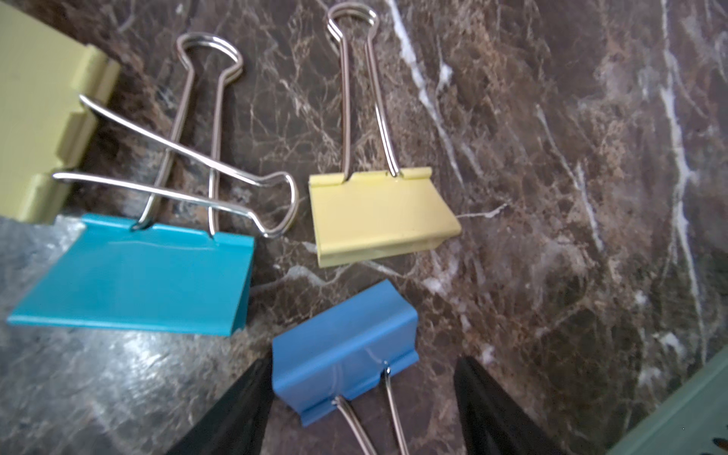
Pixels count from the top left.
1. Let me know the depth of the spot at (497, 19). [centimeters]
12.4cm
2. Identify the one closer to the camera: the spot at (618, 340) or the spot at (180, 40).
The spot at (180, 40)
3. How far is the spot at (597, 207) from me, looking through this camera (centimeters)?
14.0cm
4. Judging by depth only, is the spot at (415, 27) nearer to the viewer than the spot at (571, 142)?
Yes
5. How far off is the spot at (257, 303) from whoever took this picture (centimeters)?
9.8cm
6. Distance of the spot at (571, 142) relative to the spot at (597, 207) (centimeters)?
3.7cm
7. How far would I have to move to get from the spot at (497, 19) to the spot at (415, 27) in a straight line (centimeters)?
4.5cm
